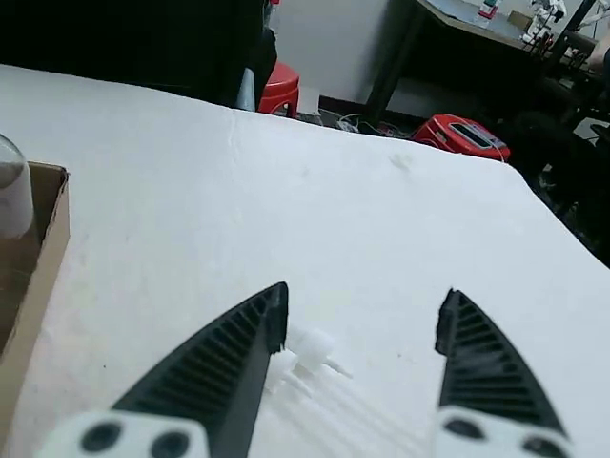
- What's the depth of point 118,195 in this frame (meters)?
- 0.352 m
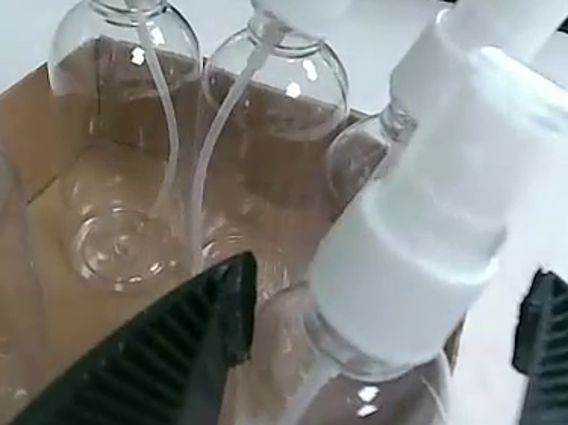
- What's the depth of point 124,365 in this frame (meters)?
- 0.102 m
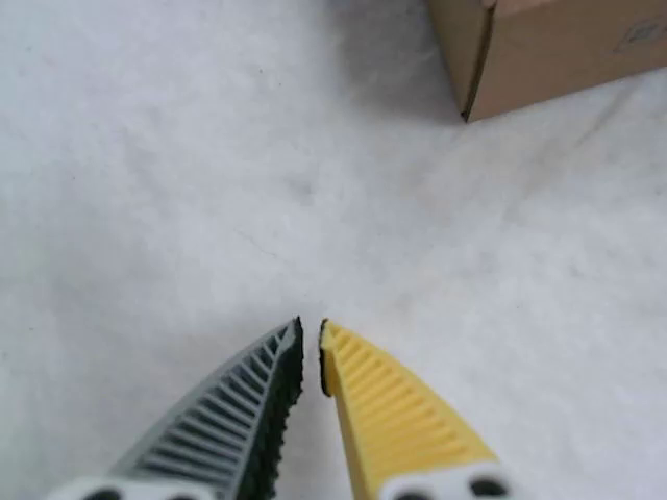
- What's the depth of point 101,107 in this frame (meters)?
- 0.164 m
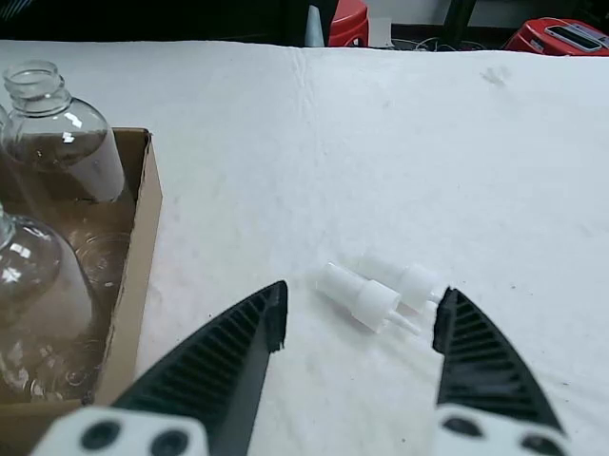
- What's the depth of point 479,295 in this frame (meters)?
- 0.241 m
